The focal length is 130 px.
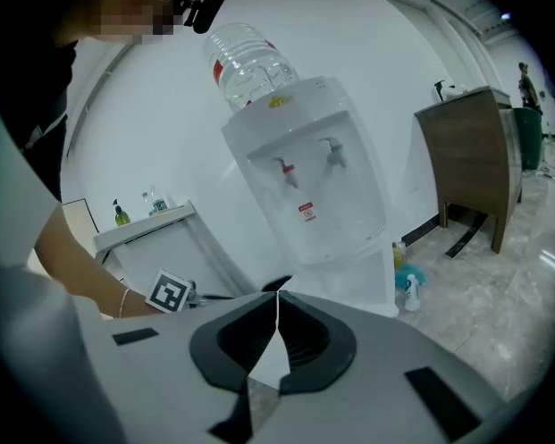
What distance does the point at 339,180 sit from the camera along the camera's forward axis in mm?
295

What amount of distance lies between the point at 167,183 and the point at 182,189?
120mm

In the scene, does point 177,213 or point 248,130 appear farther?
point 177,213

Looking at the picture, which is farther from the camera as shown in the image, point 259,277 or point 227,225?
point 259,277

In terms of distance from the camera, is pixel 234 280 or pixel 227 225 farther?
pixel 234 280

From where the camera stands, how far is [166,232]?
523 mm

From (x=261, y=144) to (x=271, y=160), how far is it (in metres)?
0.040

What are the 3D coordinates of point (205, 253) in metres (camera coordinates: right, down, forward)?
(-0.406, 0.174, 0.695)

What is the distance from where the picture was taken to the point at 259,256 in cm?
70.2

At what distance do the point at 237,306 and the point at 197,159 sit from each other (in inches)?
28.78

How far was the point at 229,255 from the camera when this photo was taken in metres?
0.713

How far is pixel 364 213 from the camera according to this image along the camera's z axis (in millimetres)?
303

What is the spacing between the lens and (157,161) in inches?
23.36

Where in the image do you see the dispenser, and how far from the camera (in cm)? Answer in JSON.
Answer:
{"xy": [312, 175], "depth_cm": 29.9}

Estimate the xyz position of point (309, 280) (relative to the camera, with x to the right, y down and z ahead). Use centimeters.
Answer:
(9.1, 16.7, 35.8)

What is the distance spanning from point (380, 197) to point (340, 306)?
0.306m

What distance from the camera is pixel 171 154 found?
0.583 metres

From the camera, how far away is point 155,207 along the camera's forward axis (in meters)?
0.551
